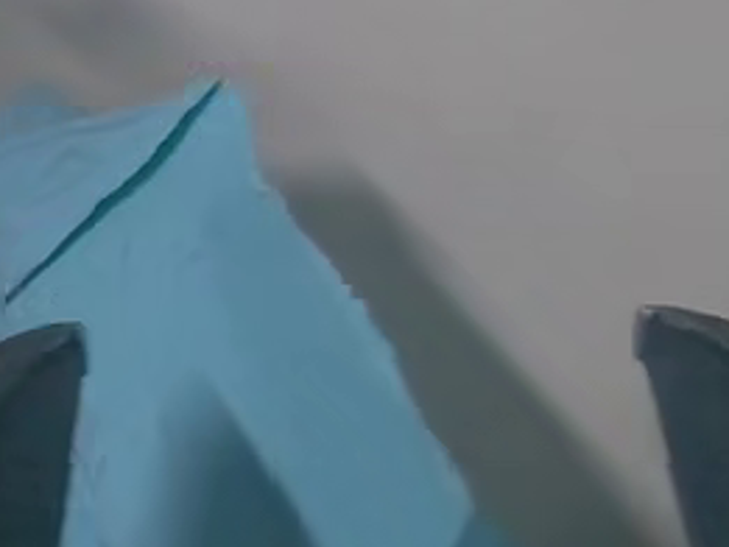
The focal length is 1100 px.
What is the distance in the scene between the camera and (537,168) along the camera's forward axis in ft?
0.430

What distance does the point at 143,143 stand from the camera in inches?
5.79

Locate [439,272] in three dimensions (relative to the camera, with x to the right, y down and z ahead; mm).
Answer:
(8, 0, 128)

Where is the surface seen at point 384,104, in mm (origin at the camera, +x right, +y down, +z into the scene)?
(2, -23, 150)

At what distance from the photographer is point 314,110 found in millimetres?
156

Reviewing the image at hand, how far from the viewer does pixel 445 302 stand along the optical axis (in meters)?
0.125

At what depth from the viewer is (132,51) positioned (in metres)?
0.189

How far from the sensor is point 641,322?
0.106m

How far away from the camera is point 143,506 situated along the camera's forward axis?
11.4 centimetres

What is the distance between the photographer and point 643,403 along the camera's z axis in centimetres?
10.7

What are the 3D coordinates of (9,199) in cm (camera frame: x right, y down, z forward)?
(-5.3, -1.1, 16.0)

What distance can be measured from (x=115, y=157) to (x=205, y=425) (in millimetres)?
50

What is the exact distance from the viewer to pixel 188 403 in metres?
0.119
